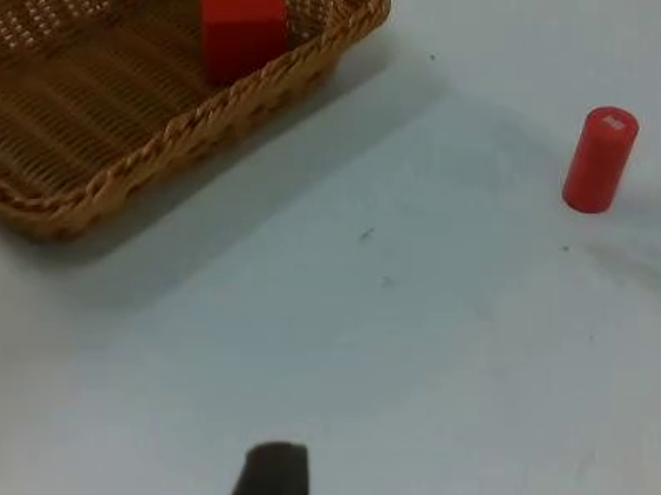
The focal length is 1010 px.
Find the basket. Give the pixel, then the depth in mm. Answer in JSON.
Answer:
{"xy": [212, 129], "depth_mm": 560}

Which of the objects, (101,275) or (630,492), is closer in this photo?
(630,492)

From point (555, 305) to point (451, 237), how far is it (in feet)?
0.23

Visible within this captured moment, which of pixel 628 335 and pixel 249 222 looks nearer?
pixel 628 335

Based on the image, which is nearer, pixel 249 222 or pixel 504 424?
pixel 504 424

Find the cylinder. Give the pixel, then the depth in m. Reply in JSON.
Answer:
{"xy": [600, 159], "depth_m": 0.567}

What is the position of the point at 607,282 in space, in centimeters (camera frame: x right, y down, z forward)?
(15.2, 1.9, 56.3)

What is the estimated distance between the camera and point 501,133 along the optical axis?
0.64 meters

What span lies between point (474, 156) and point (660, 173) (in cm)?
11.2

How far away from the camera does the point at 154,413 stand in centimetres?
48.7

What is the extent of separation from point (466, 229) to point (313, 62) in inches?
5.23

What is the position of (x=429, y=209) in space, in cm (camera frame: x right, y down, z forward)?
(5.8, -2.2, 59.3)

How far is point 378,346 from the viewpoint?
523 mm

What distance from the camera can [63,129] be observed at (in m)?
0.60

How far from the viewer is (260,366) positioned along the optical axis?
509 mm

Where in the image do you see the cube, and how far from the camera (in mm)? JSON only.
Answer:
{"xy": [246, 22], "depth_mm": 599}

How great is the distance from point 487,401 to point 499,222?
0.412ft

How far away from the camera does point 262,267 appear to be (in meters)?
0.56

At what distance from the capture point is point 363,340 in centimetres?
52.5

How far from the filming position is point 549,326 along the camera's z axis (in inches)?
21.23
